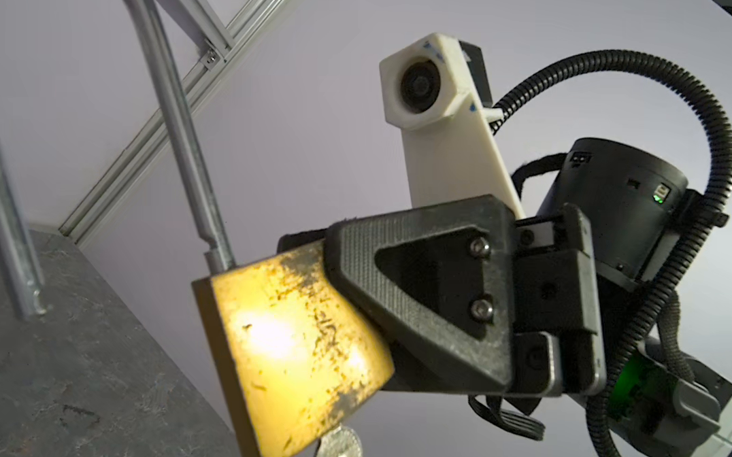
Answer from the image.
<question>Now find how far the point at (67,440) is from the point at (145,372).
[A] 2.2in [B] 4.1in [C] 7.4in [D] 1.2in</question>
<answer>C</answer>
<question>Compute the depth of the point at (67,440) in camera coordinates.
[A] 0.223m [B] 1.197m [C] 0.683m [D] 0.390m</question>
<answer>D</answer>
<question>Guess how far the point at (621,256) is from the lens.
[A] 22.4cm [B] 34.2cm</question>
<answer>A</answer>
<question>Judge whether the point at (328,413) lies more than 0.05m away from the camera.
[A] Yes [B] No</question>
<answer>A</answer>
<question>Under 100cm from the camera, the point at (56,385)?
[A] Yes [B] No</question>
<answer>A</answer>
